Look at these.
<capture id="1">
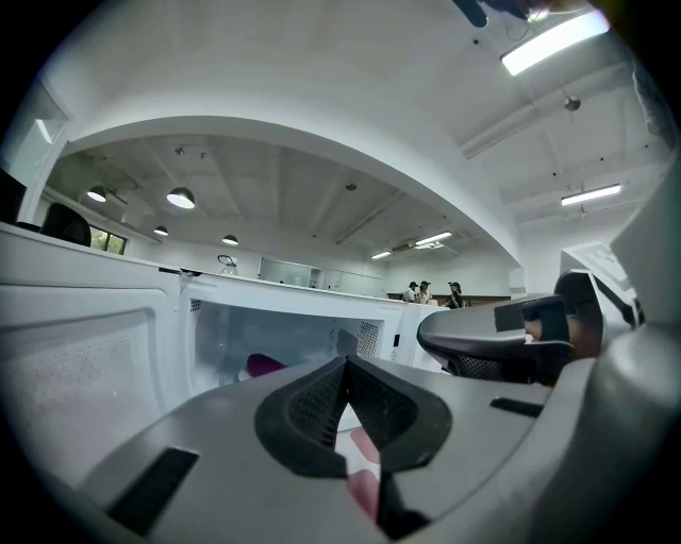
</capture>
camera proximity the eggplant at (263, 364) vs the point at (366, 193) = The eggplant at (263, 364)
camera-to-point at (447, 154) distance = 5 ft
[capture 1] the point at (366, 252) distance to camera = 18 ft
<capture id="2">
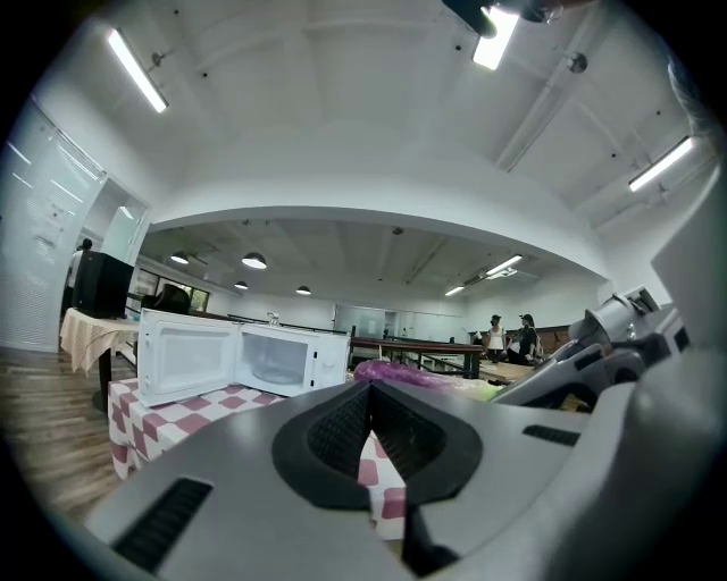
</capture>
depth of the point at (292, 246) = 13 ft
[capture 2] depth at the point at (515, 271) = 11 ft
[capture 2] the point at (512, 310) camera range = 13 ft
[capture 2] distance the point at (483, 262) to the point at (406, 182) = 11 ft
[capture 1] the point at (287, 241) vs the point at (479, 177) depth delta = 9 ft
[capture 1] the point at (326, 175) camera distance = 8 ft
